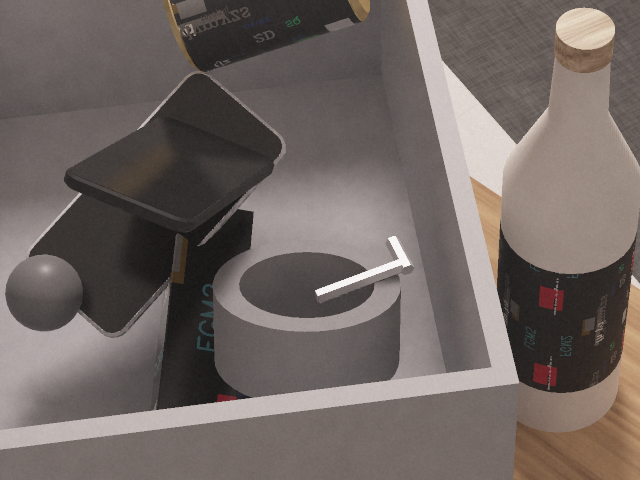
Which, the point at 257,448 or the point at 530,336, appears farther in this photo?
the point at 530,336

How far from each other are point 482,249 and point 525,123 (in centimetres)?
152.8

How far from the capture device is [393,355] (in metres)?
1.315

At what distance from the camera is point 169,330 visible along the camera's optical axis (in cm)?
135.9

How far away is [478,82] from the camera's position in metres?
2.827

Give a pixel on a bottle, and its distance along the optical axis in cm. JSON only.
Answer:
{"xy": [569, 238], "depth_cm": 126.0}

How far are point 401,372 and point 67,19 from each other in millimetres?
317

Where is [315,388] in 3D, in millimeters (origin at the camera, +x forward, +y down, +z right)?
(1288, 81, -2)

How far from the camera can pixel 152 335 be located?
1448 millimetres

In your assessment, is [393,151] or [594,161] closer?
[594,161]

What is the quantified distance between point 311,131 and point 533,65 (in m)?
1.323

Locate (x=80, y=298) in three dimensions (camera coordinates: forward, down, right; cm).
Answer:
(136.3, 3.4, -13.9)

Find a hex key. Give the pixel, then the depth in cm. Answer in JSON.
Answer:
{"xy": [371, 274], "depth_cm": 131.5}

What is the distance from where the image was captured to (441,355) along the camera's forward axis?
1433mm

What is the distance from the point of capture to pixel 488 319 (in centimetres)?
123.9

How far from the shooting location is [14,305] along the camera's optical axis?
4.438 feet

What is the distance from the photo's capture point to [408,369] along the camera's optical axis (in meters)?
1.427

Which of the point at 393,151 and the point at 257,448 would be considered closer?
the point at 257,448

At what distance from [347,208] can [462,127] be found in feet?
0.348
